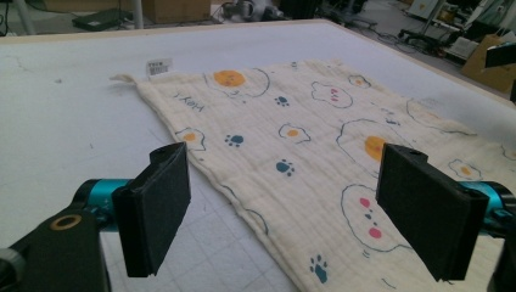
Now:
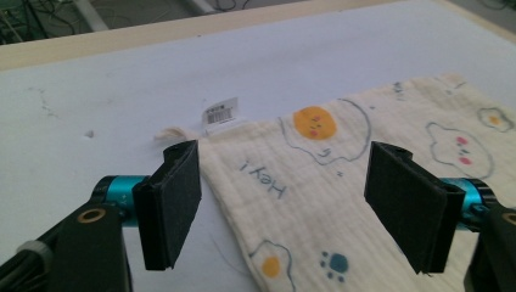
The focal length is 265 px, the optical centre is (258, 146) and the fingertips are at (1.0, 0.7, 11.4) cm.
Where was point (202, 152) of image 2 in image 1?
[145, 88]
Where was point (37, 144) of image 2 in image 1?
[15, 85]
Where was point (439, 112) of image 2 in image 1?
[322, 77]
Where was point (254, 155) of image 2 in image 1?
[184, 90]
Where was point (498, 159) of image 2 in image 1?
[356, 100]
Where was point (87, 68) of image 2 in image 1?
[54, 47]
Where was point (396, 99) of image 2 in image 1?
[291, 70]
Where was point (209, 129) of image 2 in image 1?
[151, 76]
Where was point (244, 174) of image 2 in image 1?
[175, 100]
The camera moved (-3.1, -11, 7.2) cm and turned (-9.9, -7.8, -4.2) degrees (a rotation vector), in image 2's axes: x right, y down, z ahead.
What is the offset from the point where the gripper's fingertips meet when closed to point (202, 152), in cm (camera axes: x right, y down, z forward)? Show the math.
Same point in image 1: (145, 88)
Lens distortion: small
Without the rotation = (145, 88) rotated by (9.9, 7.8, 4.2) degrees = (187, 35)
Disparity in y = 35 - 152 = -117 px
Pixels from centre = 35 - 146 = -111 px
Depth = (focal length * move down - pixels from centre * move ahead) / disparity = (265 * (-11) - (-111) * 7.2) / (-117) = (-2915 - (-799.2)) / (-117) = -2115.8 / (-117) = 18.1 cm
Right of the camera = (x - centre x) * depth / focal length = (202 - 258) * 18.1 / 265 = -3.8 cm
Down from the camera = (y - centre y) * depth / focal length = (152 - 146) * 18.1 / 265 = 0.4 cm
Offset = (right, down, depth) - fingertips = (-3.8, 0.4, 18.1) - (1.0, 0.7, 11.4) = (-4.8, -0.3, 6.7) cm
Between the fingers? no
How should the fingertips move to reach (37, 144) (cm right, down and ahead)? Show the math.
Same point in image 1: (15, 85)
Lens distortion: small
Without the rotation = (15, 85) rotated by (9.9, 7.8, 4.2) degrees = (69, 28)
Disparity in y = 28 - 144 = -116 px
Pixels from centre = 28 - 146 = -118 px
Depth = (focal length * move down - pixels from centre * move ahead) / disparity = (265 * (-11) - (-118) * 7.2) / (-116) = (-2915 - (-849.6)) / (-116) = -2065.4 / (-116) = 17.8 cm
Right of the camera ≈ -15.0 cm
Down from the camera ≈ -0.1 cm
Offset = (right, down, depth) - fingertips = (-15.0, -0.1, 17.8) - (1.0, 0.7, 11.4) = (-16.0, -0.8, 6.4) cm
Between the fingers? no
